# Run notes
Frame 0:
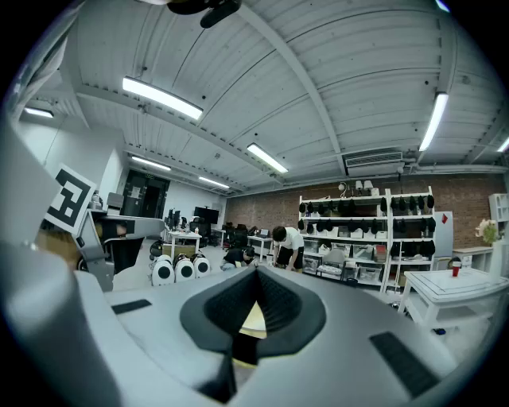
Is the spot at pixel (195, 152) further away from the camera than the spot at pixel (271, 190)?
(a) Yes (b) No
(b)
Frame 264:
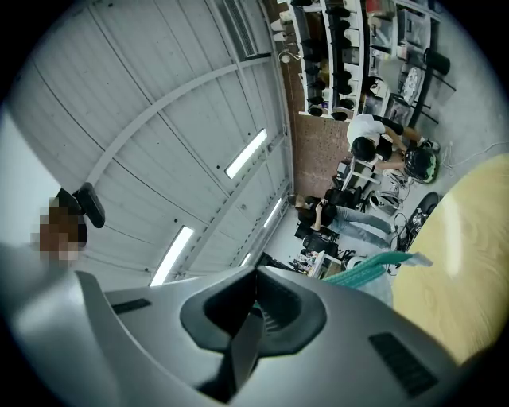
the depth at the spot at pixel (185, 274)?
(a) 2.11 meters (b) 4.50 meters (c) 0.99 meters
(a)
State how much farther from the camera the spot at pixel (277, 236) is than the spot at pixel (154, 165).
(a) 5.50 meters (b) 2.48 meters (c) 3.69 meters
(c)
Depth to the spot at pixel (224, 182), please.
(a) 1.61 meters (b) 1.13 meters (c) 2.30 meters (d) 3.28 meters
(c)
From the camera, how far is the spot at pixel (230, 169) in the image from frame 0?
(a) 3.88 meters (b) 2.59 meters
(a)
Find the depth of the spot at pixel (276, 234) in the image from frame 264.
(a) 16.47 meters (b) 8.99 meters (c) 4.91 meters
(c)
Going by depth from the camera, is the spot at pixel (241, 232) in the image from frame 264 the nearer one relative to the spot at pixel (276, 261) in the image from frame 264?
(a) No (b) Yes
(b)
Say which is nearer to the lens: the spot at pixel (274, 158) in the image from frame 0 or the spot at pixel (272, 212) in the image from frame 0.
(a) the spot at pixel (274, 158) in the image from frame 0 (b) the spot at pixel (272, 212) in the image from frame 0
(a)
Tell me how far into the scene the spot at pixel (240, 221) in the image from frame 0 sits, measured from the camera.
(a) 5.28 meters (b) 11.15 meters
(a)
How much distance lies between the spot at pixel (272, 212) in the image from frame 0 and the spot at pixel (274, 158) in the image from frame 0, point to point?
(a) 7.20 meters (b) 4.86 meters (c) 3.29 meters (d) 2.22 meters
(d)
